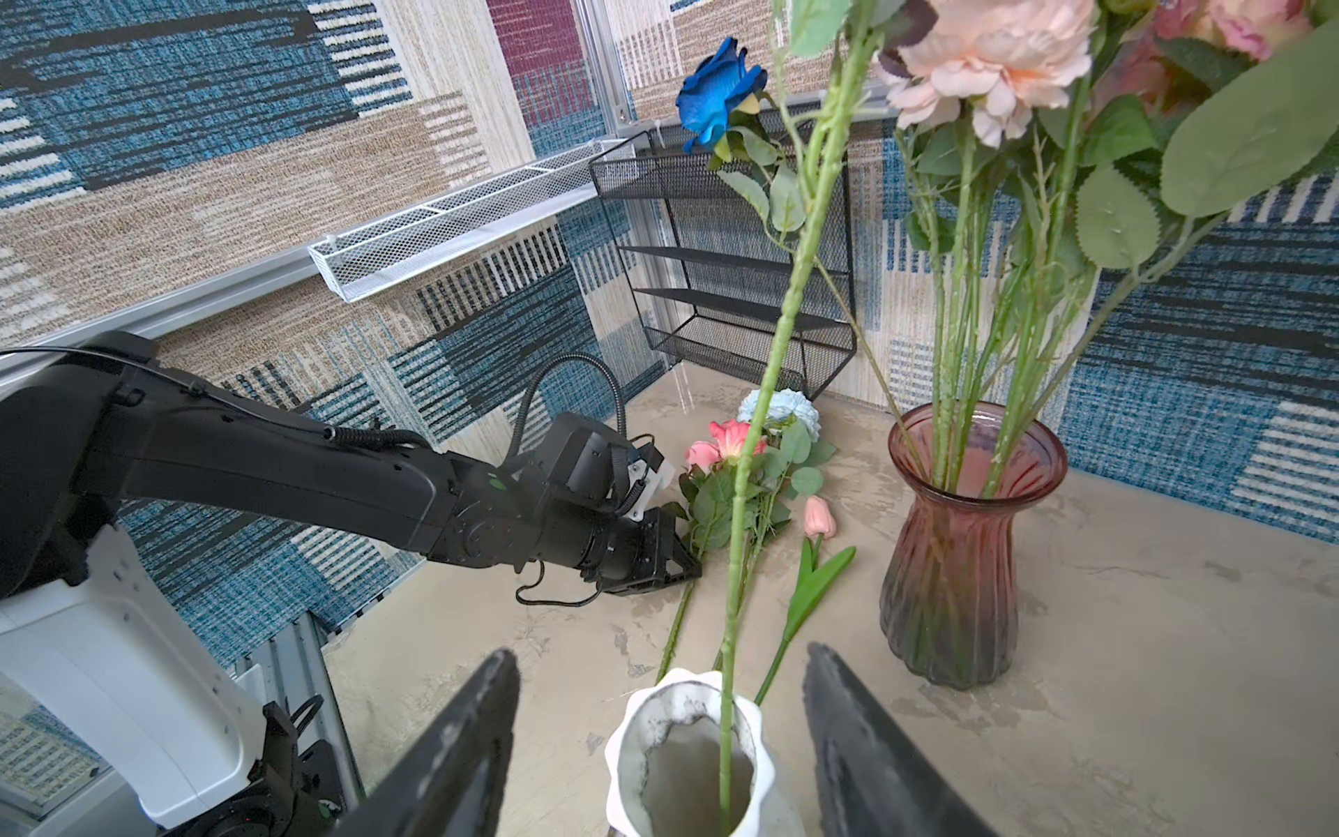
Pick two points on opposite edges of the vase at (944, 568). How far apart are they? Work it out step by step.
Physical span ~ 22.7 cm
Opposite edges: (914, 672), (992, 403)
Apparent span = sqrt((992 - 914)**2 + (672 - 403)**2) = 280 px
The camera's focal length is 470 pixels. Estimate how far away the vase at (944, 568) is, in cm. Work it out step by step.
Distance = focal length * physical span / apparent span = 470 * 22.7 / 280 = 38.1 cm
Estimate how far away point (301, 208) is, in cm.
54.9
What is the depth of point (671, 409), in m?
0.84
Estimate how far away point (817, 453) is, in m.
0.63
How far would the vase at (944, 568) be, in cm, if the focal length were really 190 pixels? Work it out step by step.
Distance = focal length * physical span / apparent span = 190 * 22.7 / 280 = 15.4 cm
